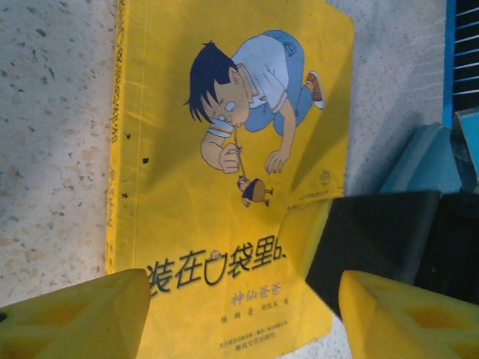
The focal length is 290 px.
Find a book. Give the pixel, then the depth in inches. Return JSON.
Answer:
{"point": [225, 180], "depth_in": 5}
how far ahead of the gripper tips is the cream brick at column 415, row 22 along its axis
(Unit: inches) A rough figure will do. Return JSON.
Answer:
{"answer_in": null}
